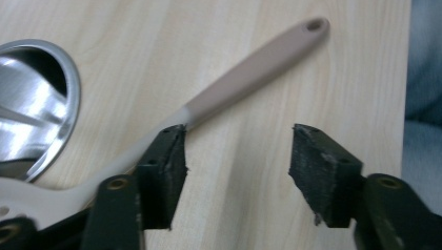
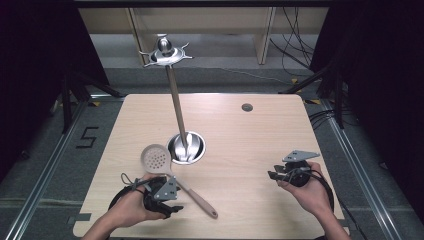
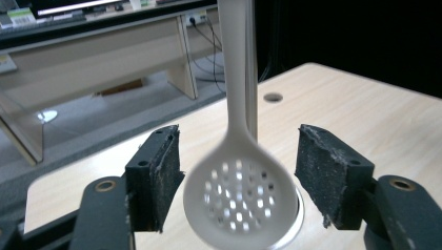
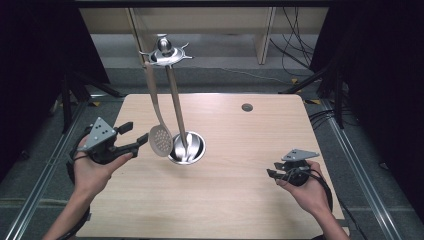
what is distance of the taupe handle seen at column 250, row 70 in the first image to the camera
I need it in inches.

About 6.7 in.

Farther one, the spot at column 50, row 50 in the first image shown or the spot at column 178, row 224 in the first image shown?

The spot at column 50, row 50 in the first image shown.

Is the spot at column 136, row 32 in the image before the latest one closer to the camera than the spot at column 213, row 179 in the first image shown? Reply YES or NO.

NO.

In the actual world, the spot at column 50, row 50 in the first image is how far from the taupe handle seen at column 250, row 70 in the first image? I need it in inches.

About 7.4 in.

